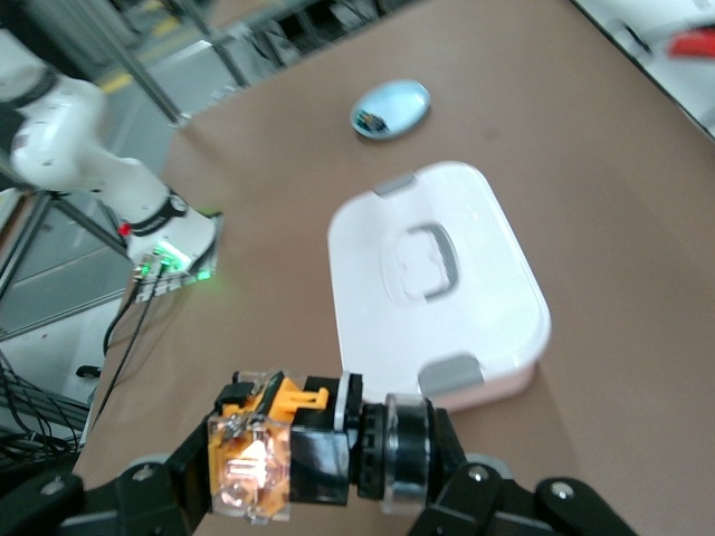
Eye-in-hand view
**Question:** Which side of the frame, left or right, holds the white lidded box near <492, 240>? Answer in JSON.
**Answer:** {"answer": "right"}

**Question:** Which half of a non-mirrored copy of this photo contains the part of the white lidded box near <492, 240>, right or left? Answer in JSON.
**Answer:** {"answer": "right"}

